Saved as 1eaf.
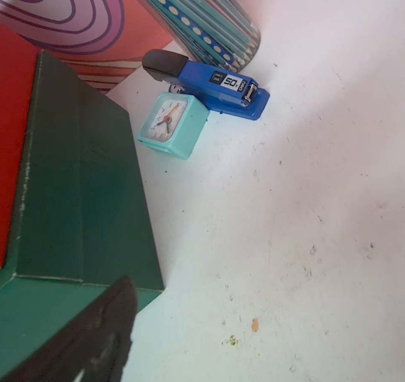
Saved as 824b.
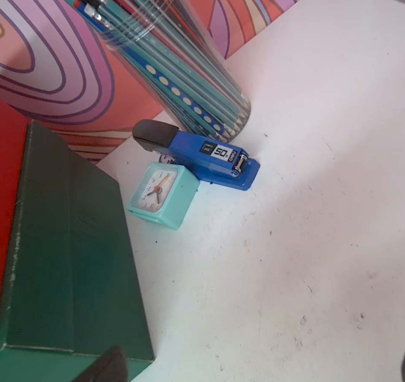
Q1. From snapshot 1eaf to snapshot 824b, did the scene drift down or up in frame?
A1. down

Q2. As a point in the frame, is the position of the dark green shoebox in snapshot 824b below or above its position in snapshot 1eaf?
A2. below

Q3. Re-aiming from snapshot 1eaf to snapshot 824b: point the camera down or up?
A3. up

